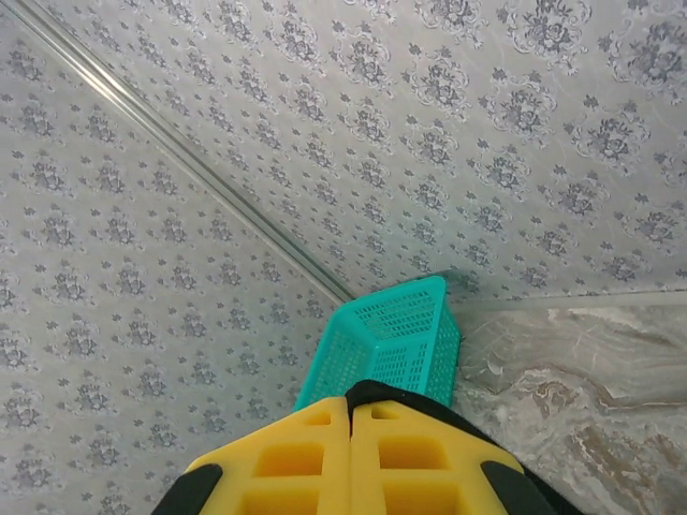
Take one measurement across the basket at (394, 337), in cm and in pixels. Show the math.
Actual size ≈ 24.9 cm
Opposite edges: (320, 344), (460, 340)
Apparent size = √((460 - 320)² + (344 - 340)²) = 140 px
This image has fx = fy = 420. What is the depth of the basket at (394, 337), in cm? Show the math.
Distance from the camera = focal length × actual size / apparent size = 420 × 24.9 / 140 = 74.7 cm
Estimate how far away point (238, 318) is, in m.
0.797
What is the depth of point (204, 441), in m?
0.733
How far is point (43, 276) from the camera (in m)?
0.619
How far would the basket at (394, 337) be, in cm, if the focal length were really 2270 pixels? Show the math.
Distance from the camera = focal length × actual size / apparent size = 2270 × 24.9 / 140 = 403.7 cm
